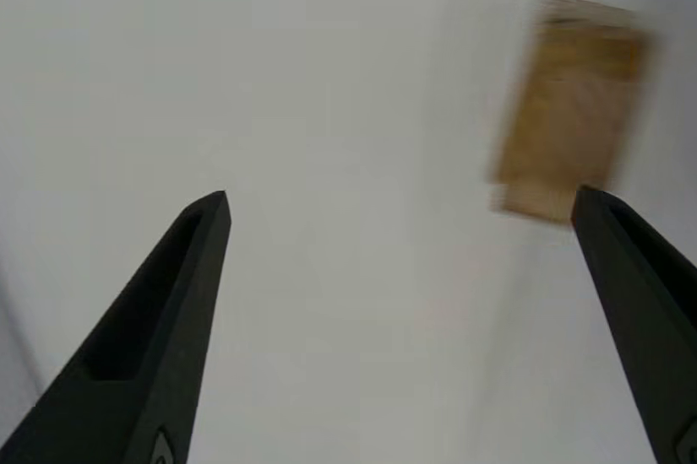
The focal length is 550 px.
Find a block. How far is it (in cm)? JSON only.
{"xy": [572, 106], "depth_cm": 15.6}
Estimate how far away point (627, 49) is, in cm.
14.5
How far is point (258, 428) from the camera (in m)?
0.391
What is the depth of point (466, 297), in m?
0.255
